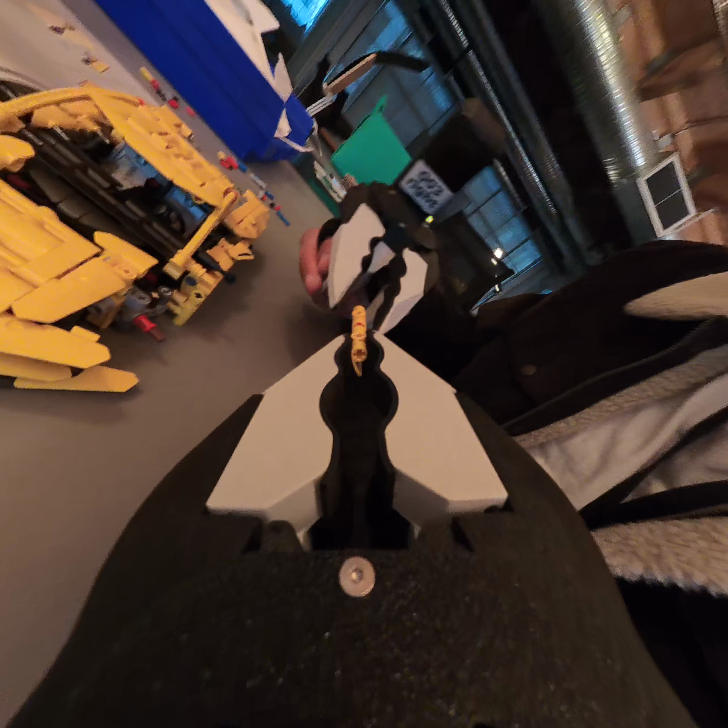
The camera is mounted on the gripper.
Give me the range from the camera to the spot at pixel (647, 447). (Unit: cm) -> Approximately 25.9 centimetres.
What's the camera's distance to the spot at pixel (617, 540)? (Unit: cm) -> Approximately 21.5 centimetres.
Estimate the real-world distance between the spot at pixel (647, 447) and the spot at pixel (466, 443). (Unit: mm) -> Approximately 284 millimetres.
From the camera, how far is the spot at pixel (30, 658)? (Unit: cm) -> Approximately 8.7 centimetres.
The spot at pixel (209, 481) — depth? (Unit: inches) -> Approximately 2.7 inches.
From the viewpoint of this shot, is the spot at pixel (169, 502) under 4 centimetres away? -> No.
